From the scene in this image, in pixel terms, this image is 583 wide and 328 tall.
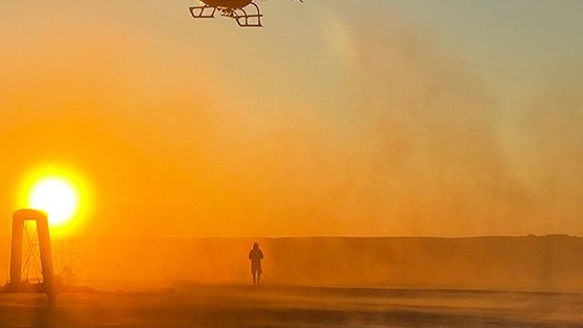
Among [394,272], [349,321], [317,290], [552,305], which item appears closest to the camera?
[349,321]

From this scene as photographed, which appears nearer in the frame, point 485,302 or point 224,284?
point 485,302

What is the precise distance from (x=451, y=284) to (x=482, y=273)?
21.4m

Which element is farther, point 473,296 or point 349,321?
point 473,296

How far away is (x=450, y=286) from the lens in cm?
5469

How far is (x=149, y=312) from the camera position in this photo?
33.4 meters

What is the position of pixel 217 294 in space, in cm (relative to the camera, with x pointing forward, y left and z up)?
(4533, 290, -510)

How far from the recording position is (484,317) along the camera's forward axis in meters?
32.7

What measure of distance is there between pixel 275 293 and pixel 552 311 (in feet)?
46.7

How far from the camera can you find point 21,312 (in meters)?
31.6

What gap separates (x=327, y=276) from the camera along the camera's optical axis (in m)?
70.2

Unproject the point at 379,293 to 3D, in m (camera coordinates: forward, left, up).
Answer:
(47.20, -3.54, -5.20)

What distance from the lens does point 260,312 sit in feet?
112

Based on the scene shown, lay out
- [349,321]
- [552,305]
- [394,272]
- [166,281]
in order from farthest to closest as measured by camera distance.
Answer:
[394,272] > [166,281] > [552,305] > [349,321]

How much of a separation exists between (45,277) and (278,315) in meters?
9.35

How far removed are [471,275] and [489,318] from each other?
42303 millimetres

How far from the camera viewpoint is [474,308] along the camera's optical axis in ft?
120

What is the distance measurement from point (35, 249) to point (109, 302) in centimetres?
815

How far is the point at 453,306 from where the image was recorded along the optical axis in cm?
3760

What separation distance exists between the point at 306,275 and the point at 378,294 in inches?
1012

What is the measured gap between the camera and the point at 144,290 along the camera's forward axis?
4655 cm

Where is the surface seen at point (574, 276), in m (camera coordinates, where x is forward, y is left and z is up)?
(70.04, -16.68, -6.62)

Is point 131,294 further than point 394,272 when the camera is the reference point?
No
